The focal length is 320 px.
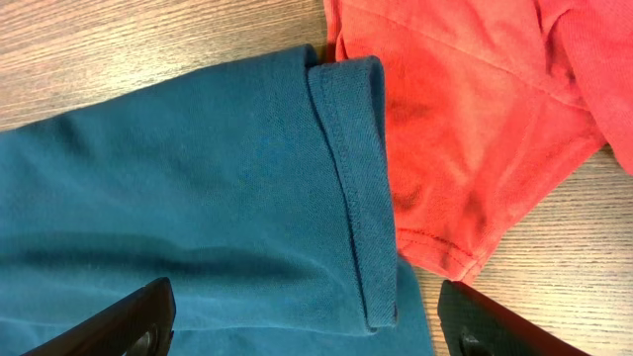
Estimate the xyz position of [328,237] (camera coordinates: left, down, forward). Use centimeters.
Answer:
(-0.8, 3.1, 16.3)

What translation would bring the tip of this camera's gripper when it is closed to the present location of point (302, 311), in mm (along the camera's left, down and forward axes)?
(6, 43, 91)

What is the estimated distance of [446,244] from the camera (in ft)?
0.564

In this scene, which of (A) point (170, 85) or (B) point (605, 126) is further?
(A) point (170, 85)

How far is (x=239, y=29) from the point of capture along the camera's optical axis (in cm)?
17.3

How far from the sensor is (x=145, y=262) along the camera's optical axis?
0.218 m

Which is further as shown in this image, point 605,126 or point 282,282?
point 282,282

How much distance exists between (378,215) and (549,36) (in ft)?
0.346

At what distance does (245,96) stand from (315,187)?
0.057 metres

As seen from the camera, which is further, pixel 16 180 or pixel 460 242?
pixel 16 180

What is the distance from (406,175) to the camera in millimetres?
161

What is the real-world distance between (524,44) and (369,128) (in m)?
0.077

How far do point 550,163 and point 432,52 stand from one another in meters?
0.076

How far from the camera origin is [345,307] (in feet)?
0.557

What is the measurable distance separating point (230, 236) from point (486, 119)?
0.506 ft

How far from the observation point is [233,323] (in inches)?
8.18

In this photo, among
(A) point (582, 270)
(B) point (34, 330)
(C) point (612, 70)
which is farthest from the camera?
(B) point (34, 330)

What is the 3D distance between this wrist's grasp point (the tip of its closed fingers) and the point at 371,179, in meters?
0.063

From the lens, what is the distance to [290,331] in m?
0.219

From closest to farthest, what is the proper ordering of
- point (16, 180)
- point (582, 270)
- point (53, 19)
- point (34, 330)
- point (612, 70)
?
point (612, 70) → point (582, 270) → point (53, 19) → point (16, 180) → point (34, 330)

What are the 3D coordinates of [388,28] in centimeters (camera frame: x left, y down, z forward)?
(-3.3, -6.5, 13.9)

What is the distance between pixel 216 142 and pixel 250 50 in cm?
5.4

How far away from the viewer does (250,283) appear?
191 millimetres

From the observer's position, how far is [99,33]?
7.74 inches

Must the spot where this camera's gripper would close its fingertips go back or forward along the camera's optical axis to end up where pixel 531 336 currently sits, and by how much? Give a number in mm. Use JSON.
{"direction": "back", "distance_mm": 34}

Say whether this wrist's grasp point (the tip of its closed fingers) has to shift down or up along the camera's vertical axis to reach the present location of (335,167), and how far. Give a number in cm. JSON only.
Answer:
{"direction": "up", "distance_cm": 3.9}

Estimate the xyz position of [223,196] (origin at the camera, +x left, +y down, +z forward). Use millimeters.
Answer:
(53, 11, 187)
